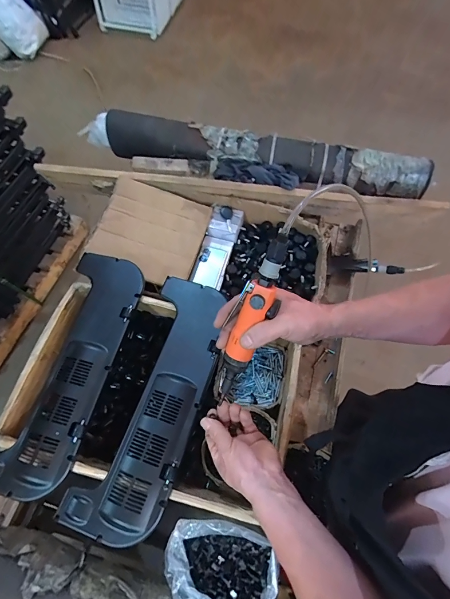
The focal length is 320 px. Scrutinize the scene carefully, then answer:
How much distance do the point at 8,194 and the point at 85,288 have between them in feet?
4.00

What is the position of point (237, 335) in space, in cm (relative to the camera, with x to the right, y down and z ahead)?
(1.7, 5.1, 44.5)

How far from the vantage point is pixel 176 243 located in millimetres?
823

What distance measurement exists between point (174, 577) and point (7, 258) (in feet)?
5.53

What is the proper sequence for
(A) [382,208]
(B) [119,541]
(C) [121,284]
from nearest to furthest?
(B) [119,541], (C) [121,284], (A) [382,208]

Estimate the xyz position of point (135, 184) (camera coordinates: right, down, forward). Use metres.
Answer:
(-0.238, -0.307, 0.856)

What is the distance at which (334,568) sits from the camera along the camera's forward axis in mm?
375

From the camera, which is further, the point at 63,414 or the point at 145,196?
the point at 145,196

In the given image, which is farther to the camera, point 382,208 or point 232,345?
point 382,208

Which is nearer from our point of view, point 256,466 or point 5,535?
point 256,466

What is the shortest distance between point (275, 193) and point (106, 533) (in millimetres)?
798

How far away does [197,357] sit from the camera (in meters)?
0.64

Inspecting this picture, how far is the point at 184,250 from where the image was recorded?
2.684ft

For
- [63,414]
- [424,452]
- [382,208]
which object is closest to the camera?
[424,452]

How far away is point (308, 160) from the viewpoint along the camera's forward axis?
2.850 feet

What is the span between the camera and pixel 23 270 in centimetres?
170.9

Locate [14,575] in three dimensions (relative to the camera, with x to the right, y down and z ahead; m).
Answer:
(-0.323, 0.423, 0.490)

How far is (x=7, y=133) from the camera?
51.53 inches

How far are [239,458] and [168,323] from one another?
0.39 metres

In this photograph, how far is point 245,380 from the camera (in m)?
0.74

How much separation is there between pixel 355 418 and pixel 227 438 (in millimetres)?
237

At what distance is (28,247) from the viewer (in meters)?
1.68

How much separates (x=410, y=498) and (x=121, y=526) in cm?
43.4
